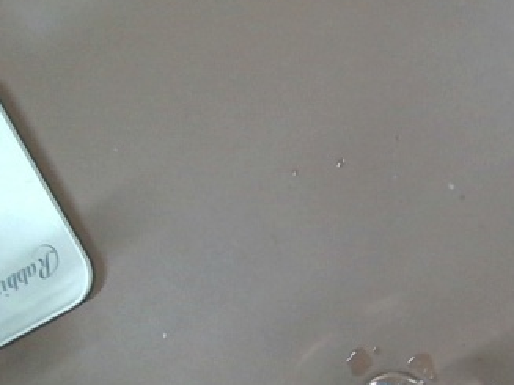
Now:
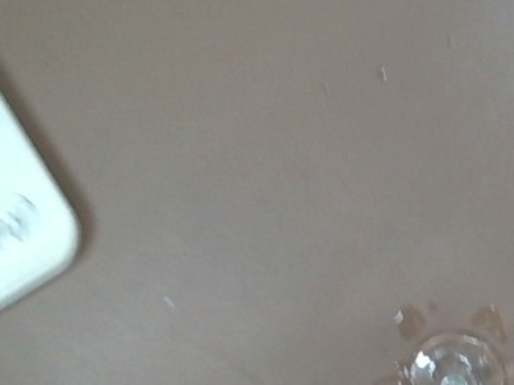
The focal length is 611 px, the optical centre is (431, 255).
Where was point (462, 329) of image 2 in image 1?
[402, 369]
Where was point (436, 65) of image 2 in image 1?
[385, 156]
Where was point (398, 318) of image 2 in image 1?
[349, 358]
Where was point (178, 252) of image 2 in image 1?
[173, 295]
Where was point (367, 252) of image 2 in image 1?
[325, 303]
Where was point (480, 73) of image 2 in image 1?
[420, 164]
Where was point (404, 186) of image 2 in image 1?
[357, 252]
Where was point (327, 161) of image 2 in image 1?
[295, 229]
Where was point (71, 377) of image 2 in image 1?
out of view
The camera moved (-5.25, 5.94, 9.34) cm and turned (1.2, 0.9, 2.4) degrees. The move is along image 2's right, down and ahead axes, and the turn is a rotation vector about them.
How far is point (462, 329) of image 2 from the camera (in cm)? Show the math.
In image 1: (402, 369)
Lens distortion: small
With the camera's turn undone = (402, 369) rotated by (-1.2, -0.9, -2.4) degrees = (397, 384)
Parallax in x = 397 - 462 = -65 px
Pixels from centre = 397 - 431 = -34 px
Depth = (focal length * move right - pixels from centre * move ahead) / parallax = (611 * (-5.25) - (-34) * 9.34) / (-65) = (-3207.75 - (-317.56)) / (-65) = -2890.19 / (-65) = 44.5 cm
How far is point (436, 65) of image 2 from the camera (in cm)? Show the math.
In image 1: (385, 156)
Lens distortion: small
With the camera's turn undone = (385, 156) rotated by (-1.2, -0.9, -2.4) degrees = (372, 171)
Parallax in y = 171 - 65 = 106 px
Pixels from centre = 171 - 255 = -84 px
Depth = (focal length * move down - pixels from centre * move ahead) / parallax = (611 * 5.94 - (-84) * 9.34) / 106 = (3629.34 - (-784.56)) / 106 = 4413.9 / 106 = 41.6 cm
